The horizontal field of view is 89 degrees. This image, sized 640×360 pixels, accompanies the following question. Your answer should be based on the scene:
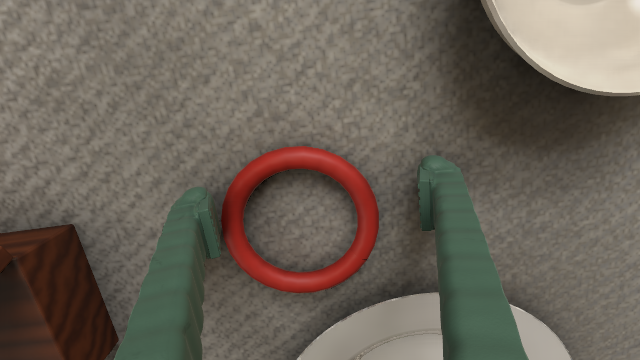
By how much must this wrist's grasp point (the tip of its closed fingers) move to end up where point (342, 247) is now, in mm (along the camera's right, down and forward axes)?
(20, 40, 21)

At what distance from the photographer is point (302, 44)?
0.211 meters

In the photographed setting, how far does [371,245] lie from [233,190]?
0.348 ft

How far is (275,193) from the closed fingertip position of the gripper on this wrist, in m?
0.031

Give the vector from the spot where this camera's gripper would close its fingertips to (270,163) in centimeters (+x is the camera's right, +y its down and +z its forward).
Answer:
(-3.1, -2.4, -1.6)

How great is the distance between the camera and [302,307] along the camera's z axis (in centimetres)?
27.0

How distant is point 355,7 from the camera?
8.07 inches

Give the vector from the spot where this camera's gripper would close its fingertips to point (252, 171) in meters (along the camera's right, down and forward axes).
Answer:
(-0.043, -0.018, -0.014)

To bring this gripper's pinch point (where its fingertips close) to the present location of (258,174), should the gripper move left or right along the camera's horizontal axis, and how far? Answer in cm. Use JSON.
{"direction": "left", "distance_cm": 3.9}

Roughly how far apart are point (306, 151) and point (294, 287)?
4.12 inches

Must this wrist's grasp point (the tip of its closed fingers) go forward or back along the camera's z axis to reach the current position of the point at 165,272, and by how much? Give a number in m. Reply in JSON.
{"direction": "back", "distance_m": 0.103}

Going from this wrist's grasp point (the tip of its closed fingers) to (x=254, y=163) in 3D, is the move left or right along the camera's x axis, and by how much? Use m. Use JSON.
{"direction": "left", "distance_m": 0.042}

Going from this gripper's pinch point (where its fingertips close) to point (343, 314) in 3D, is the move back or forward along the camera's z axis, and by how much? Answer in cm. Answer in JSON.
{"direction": "forward", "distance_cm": 3.9}

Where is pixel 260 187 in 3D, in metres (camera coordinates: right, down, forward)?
(-0.044, 0.005, 0.239)

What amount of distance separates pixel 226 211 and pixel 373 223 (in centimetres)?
10.4

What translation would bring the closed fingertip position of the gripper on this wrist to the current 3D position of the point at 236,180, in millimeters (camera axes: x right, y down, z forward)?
(-55, -12, -10)

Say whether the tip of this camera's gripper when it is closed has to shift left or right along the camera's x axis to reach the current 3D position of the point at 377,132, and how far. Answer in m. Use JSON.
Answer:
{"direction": "right", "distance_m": 0.043}

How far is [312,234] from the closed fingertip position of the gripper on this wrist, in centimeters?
3.4

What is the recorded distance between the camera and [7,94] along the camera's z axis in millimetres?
218

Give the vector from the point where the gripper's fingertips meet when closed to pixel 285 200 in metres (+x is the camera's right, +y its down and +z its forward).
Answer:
(-0.023, 0.002, 0.009)
